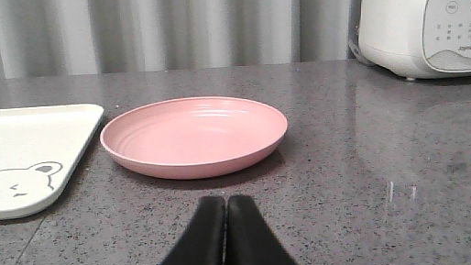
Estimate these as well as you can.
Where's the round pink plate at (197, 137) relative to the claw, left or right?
Left

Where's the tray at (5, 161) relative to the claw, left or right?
Left

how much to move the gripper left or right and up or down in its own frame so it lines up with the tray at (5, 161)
22.2 cm left and 14.0 cm down

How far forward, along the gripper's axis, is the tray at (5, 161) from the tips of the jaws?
Roughly 32.2 cm

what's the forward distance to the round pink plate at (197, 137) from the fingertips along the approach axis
Roughly 36.1 cm

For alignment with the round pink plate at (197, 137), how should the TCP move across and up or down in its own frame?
2.9 cm left and 13.1 cm down

